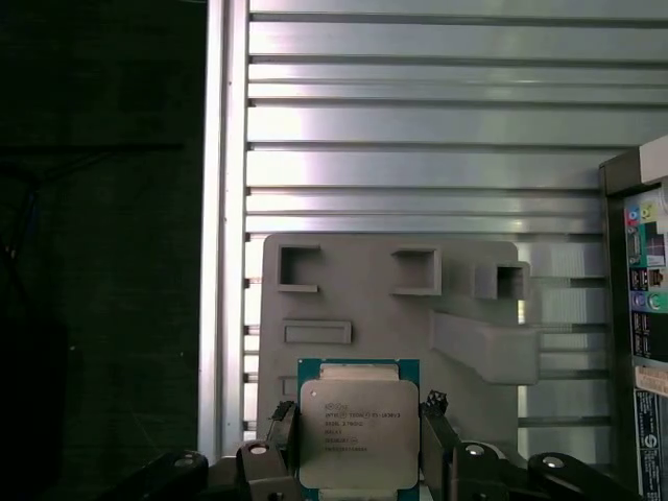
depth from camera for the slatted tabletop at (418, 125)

The depth of the slatted tabletop at (418, 125) is 36.6 cm.

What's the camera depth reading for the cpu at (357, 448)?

Along the camera's viewing axis, the cpu at (357, 448) is 14.6 cm out.

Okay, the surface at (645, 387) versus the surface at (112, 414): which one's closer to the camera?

Weighing the surface at (645, 387) against the surface at (112, 414) for camera distance, the nearer is the surface at (645, 387).

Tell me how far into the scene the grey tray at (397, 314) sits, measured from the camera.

The grey tray at (397, 314) lies at roughly 34.8 cm from the camera.

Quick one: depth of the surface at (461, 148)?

The picture puts the surface at (461, 148) at a depth of 36.7 cm.

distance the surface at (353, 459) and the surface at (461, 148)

The distance separating the surface at (353, 459) and the surface at (461, 148) is roughly 29.8 cm.

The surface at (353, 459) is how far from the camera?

The surface at (353, 459) is at a depth of 14.6 cm.

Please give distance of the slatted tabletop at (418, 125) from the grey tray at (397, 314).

A straight line from the slatted tabletop at (418, 125) to the grey tray at (397, 314) would be 16.7 cm long.

